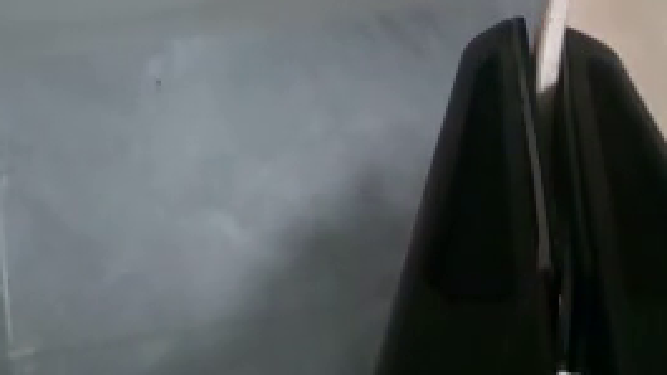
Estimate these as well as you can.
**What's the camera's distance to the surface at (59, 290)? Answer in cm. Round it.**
71

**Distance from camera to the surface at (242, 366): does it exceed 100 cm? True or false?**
false

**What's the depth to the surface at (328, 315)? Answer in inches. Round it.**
28

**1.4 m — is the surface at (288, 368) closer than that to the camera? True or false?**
true

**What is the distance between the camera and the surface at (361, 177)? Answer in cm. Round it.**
69

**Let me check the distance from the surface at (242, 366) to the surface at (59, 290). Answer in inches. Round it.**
6

